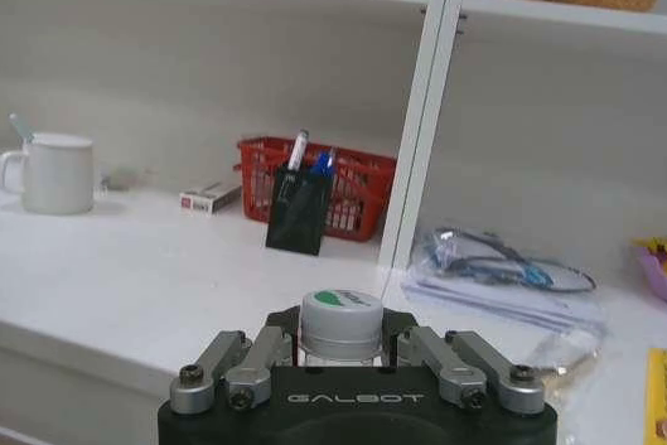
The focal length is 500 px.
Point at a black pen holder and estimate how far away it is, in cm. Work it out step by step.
Location: (301, 193)
Opposite edges: (292, 251), (305, 169)
Size in pixels = √((305 - 292)² + (251 - 169)²) = 83 px
True size ≈ 11.0 cm
Distance = focal length · true size / size in pixels = 500 · 11.0 / 83 = 66.3 cm
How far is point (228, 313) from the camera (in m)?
0.46
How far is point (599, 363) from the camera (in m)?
0.47
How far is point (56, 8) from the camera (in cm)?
96.2
